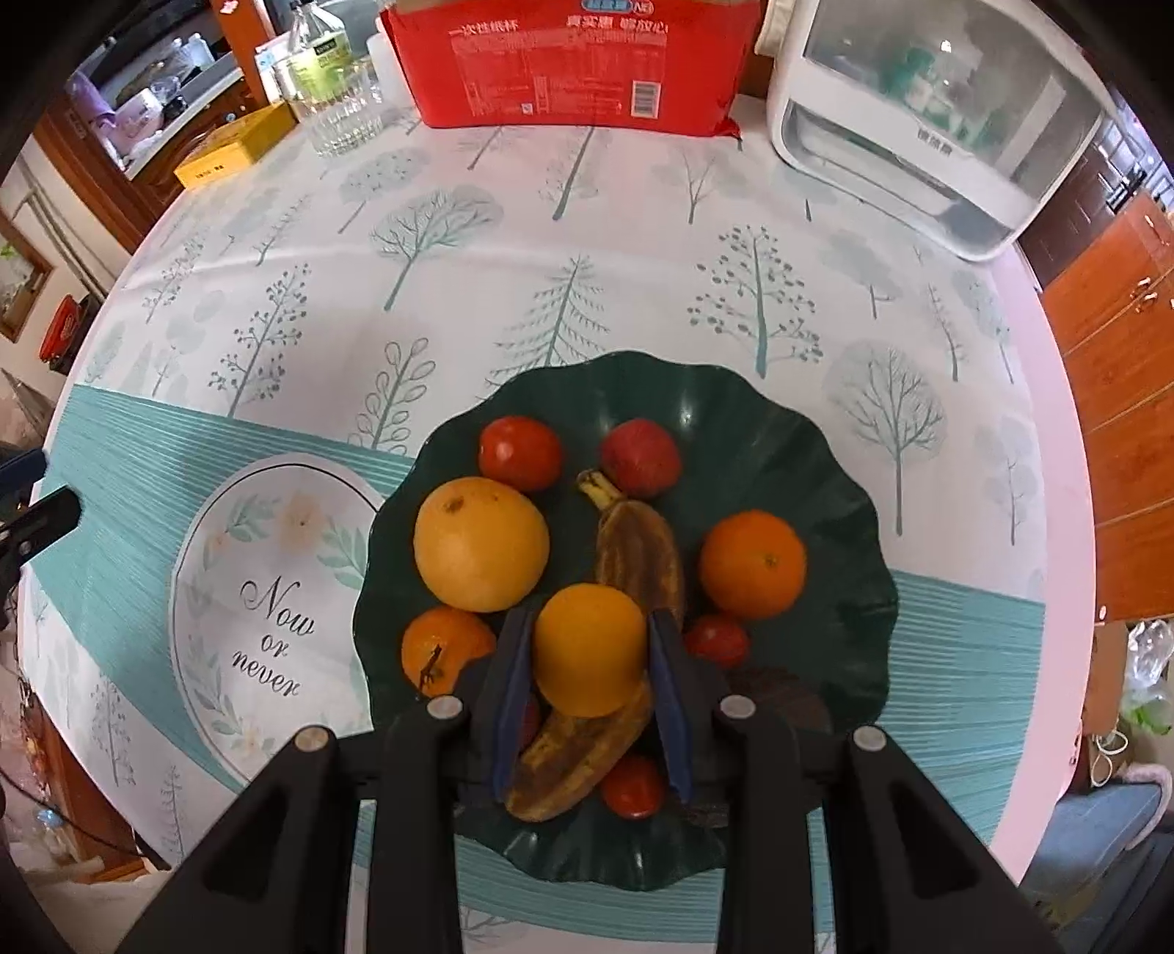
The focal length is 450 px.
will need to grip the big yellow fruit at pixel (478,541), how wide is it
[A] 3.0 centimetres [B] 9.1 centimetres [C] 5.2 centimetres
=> [C]
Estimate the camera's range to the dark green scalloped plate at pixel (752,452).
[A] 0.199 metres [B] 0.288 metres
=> [A]
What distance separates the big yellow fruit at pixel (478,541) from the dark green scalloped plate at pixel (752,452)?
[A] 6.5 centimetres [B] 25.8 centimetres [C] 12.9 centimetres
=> [C]
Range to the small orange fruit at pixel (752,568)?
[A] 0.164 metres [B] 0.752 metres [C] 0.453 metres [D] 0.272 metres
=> [A]
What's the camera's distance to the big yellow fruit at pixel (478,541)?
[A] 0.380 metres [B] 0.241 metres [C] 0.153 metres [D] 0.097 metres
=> [C]
